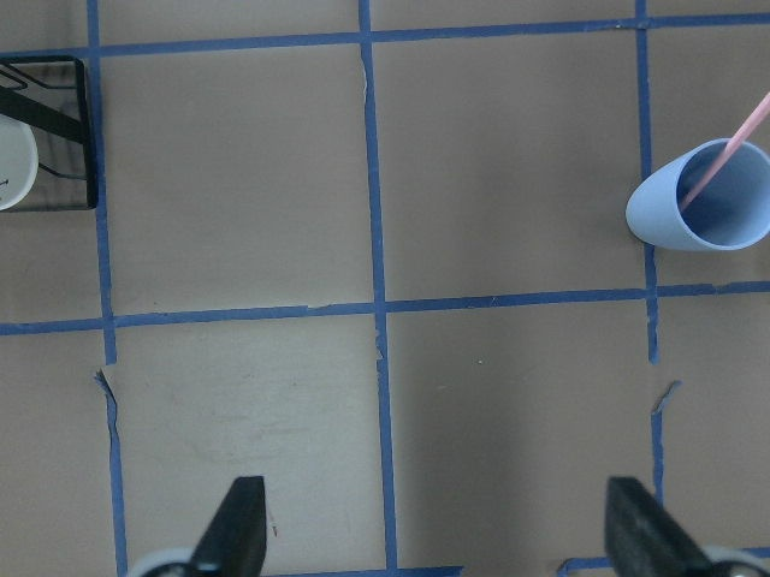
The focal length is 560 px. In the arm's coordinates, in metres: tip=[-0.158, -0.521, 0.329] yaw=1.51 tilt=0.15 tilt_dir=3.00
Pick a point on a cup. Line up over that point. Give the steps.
Cup: at (728, 216)
Where the gripper would land: (402, 368)
Error right in the image ≈ 0.256 m
Error up in the image ≈ 0.120 m
Image right, in the arm's axes = (cos(yaw), sin(yaw)) = (cos(1.51), sin(1.51)) = (0.061, 0.998)
Image up, in the arm's axes = (-sin(yaw), cos(yaw)) = (-0.998, 0.061)
Move = error right × image right + error up × image up = 0.256 × (0.061, 0.998) + 0.120 × (-0.998, 0.061) = (-0.104, 0.263) m
Target = tip + move = (-0.158, -0.521) + (-0.104, 0.263) = (-0.262, -0.258) m
Distance to move = √((-0.104)² + 0.263²) = 0.283 m
Lined up already (within 0.02 m)? 0.283 ≥ 0.02, so no
